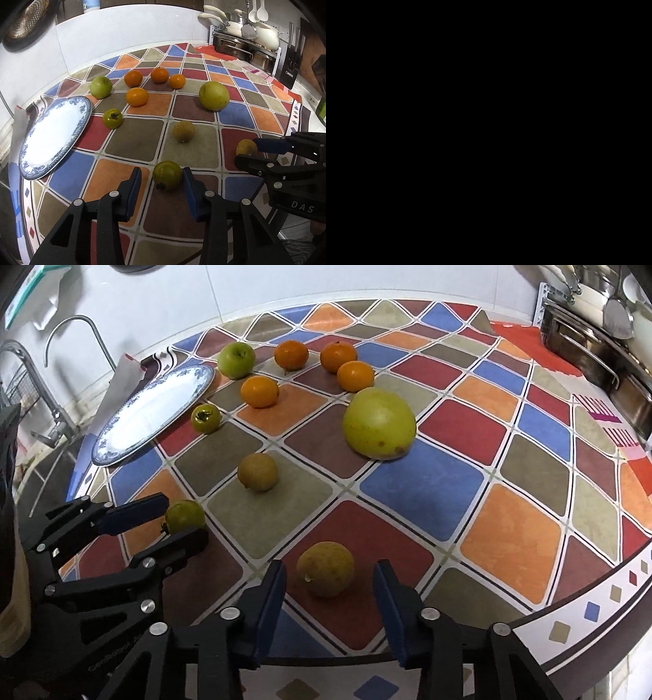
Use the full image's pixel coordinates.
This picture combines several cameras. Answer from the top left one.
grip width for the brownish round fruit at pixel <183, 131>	3 centimeters
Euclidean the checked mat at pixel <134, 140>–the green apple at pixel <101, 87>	14 centimeters
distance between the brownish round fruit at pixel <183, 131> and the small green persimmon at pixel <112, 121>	10 centimeters
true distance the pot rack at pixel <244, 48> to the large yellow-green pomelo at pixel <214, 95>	60 centimeters
